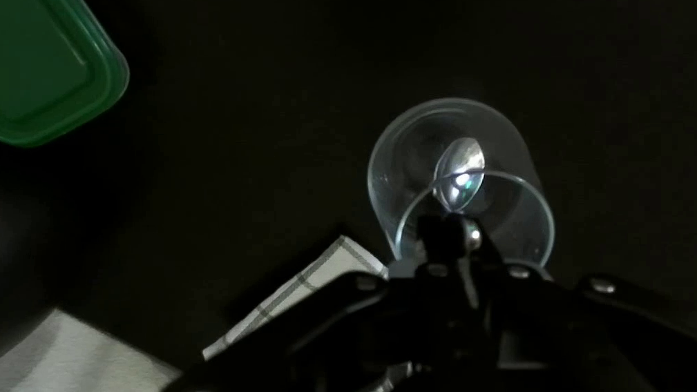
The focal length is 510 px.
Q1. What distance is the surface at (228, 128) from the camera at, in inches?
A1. 12.2 inches.

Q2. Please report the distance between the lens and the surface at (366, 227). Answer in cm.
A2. 34.1 centimeters.

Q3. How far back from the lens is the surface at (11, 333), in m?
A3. 0.258 meters.

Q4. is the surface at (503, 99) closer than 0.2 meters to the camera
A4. No.

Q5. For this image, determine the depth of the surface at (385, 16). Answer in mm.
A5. 281 millimeters.

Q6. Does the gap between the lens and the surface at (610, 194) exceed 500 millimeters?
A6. No.

